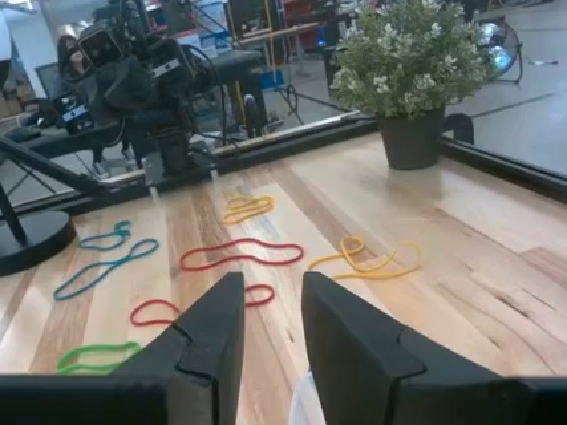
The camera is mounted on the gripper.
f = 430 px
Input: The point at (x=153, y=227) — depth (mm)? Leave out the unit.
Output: 592
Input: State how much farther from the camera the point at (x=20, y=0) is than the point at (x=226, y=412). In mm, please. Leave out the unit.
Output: 2751
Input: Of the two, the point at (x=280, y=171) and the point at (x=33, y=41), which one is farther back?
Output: point at (x=33, y=41)
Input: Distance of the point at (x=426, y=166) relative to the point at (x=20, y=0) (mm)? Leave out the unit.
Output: 3327
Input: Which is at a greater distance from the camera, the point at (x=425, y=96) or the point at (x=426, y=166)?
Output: point at (x=426, y=166)
